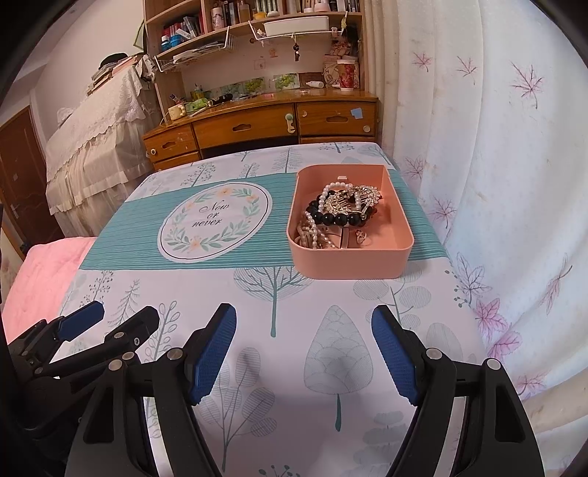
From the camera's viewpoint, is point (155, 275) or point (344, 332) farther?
point (155, 275)

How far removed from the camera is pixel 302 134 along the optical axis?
34.98 inches

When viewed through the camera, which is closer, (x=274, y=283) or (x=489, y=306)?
(x=274, y=283)

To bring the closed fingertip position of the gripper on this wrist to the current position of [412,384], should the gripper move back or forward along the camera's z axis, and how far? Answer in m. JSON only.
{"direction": "back", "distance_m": 0.067}

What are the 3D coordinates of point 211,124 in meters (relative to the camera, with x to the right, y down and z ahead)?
(-0.428, -0.594, 0.854)

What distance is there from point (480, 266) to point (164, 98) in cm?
163.4

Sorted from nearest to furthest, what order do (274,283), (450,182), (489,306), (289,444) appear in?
(289,444) < (274,283) < (489,306) < (450,182)

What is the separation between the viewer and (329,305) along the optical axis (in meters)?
0.218

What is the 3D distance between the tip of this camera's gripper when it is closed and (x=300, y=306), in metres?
0.093

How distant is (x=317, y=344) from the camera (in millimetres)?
191

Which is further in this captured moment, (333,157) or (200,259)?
(333,157)

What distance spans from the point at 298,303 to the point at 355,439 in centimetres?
14.2

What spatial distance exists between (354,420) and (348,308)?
10.8 centimetres

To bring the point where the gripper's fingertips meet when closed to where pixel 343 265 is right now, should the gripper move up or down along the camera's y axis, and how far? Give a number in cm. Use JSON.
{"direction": "up", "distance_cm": 2.4}

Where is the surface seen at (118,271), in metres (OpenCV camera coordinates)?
(-0.308, 0.031, 0.280)

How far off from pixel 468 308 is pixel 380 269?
0.366 ft

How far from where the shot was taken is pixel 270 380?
170 mm

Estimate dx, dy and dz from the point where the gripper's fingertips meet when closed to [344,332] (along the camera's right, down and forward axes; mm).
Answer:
(36, 37, 67)

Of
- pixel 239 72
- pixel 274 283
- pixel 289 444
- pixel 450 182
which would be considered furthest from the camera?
pixel 239 72

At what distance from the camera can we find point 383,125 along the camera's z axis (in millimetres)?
743

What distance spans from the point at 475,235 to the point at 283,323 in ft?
1.119

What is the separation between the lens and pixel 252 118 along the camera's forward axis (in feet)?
2.764

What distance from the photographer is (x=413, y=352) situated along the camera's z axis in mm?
73

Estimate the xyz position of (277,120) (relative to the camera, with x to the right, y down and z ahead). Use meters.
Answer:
(-0.115, -0.569, 0.849)

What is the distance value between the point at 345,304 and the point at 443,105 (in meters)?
0.456

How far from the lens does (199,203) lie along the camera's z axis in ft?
1.248

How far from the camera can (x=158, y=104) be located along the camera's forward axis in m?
0.962
